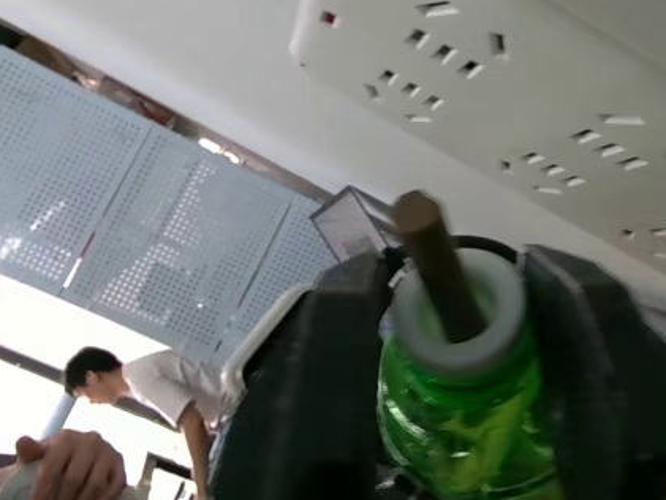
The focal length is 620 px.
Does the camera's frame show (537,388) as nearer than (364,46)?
Yes

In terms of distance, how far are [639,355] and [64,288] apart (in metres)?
1.407

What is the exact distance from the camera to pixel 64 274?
1.339m

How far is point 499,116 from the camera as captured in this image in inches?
5.24

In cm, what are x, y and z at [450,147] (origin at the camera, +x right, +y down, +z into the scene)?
(3.2, -2.8, 16.2)

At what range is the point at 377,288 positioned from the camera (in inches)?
3.20

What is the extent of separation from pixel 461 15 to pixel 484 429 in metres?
0.070

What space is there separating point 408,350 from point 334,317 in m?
0.019

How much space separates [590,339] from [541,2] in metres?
0.054

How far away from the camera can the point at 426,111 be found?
0.485 feet

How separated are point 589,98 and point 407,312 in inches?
2.17

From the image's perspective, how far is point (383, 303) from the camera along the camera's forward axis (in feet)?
0.261

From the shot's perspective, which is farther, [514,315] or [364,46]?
[364,46]

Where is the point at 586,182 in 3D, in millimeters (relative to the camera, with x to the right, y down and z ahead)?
(62, -16, 143)

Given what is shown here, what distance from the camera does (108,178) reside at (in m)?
1.320

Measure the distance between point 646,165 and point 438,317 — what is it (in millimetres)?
66

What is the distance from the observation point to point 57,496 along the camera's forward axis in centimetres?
62.2

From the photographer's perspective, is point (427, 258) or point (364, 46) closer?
point (427, 258)

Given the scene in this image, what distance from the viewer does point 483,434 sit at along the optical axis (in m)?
0.093

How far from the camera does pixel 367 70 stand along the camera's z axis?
0.466 feet

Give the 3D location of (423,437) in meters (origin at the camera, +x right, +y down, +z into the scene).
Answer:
(0.014, 0.030, 0.098)
